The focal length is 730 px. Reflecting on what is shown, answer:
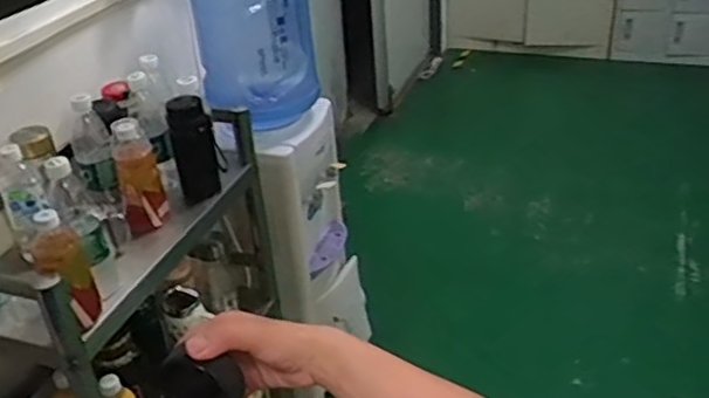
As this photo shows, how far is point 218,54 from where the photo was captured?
1423 millimetres

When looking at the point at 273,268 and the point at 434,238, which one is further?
the point at 434,238

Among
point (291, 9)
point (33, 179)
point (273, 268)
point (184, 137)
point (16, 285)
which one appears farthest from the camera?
point (273, 268)

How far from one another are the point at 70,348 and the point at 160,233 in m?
0.28

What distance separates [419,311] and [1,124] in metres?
1.22

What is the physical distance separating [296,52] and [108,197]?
460 mm

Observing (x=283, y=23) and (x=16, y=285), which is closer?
(x=16, y=285)

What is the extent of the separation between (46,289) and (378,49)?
2160 mm

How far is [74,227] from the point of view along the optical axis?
1057 mm

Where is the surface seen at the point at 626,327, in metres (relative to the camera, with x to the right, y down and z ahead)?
(0.645, 0.304, 1.742)

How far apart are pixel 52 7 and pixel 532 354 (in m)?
1.33

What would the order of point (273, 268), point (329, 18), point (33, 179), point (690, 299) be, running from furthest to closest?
1. point (329, 18)
2. point (690, 299)
3. point (273, 268)
4. point (33, 179)

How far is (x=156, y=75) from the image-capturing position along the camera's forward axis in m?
1.29

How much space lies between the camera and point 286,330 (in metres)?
0.54

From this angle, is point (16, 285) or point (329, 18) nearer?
point (16, 285)

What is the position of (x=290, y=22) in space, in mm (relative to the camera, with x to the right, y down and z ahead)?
(-122, -336, 1401)

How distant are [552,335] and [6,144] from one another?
4.177 feet

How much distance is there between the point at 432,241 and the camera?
200.5 centimetres

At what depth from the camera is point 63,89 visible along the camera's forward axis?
1.25m

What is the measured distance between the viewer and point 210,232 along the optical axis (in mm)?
1470

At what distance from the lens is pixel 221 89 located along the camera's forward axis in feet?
4.75

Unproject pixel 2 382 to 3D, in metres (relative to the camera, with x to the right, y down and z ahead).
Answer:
(-0.536, 0.279, 1.120)

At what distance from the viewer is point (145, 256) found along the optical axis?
3.907 feet
